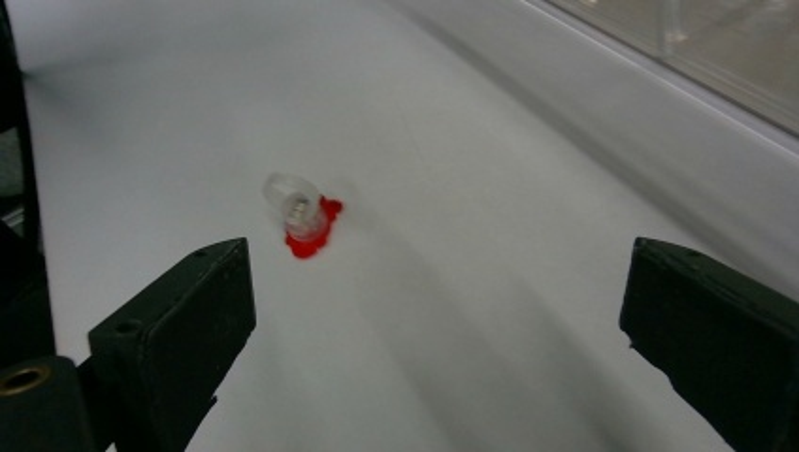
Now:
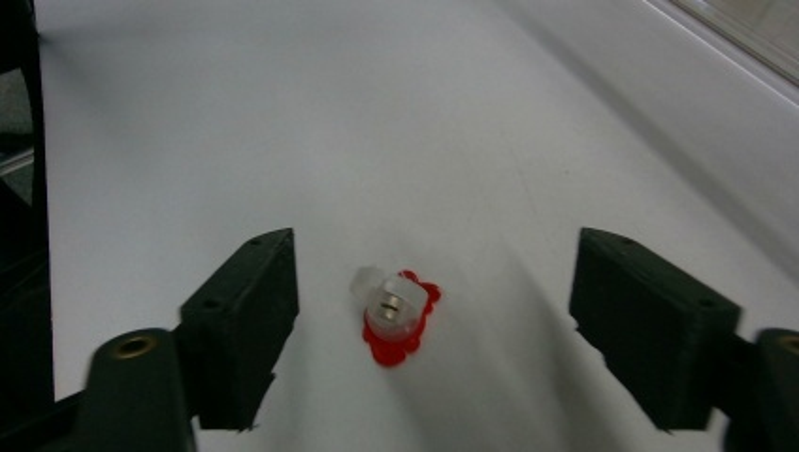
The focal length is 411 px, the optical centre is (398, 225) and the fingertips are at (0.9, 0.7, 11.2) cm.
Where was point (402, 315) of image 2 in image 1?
[307, 214]
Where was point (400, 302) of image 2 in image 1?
[305, 205]
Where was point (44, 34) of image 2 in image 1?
[27, 71]
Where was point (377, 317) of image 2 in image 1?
[289, 217]
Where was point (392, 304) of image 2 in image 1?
[300, 208]
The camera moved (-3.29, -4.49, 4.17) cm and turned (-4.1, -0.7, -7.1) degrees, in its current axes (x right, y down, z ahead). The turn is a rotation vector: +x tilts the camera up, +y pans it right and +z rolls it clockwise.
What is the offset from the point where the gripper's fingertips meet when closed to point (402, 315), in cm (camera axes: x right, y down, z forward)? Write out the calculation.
In image 1: (307, 214)
Lens distortion: small
With the camera's turn undone = (307, 214) rotated by (4.1, 0.7, 7.1) degrees = (316, 174)
Parallax in y = 174 − 315 = -141 px
Pixels from centre = 174 − 225 = -51 px
Depth = (focal length × move down − pixels from centre × move ahead) ÷ parallax = (411 × (-4.49) − (-51) × 4.17) ÷ (-141) = (-1845.39 − (-212.67)) ÷ (-141) = -1632.72 ÷ (-141) = 11.6 cm
Right of the camera = (x − centre x) × depth ÷ focal length = (402 − 398) × 11.6 ÷ 411 = 0.1 cm
Down from the camera = (y − centre y) × depth ÷ focal length = (315 − 225) × 11.6 ÷ 411 = 2.5 cm
From the fingertips = (right, down, depth) − fingertips = (0.1, 2.5, 11.6) − (0.9, 0.7, 11.2) = (-0.8, 1.8, 0.4) cm
Between the fingers? no
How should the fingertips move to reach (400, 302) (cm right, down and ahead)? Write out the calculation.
In image 1: (305, 205)
Lens distortion: small
With the camera's turn undone = (305, 205) rotated by (4.1, 0.7, 7.1) degrees = (315, 164)
Parallax in y = 164 − 302 = -138 px
Pixels from centre = 164 − 225 = -61 px
Depth = (focal length × move down − pixels from centre × move ahead) ÷ parallax = (411 × (-4.49) − (-61) × 4.17) ÷ (-138) = (-1845.39 − (-254.37)) ÷ (-138) = -1591.02 ÷ (-138) = 11.5 cm
Right of the camera = (x − centre x) × depth ÷ focal length = (400 − 398) × 11.5 ÷ 411 = 0.1 cm
Down from the camera = (y − centre y) × depth ÷ focal length = (302 − 225) × 11.5 ÷ 411 = 2.2 cm
From the fingertips = (right, down, depth) − fingertips = (0.1, 2.2, 11.5) − (0.9, 0.7, 11.2) = (-0.8, 1.5, 0.3) cm
Between the fingers? maybe
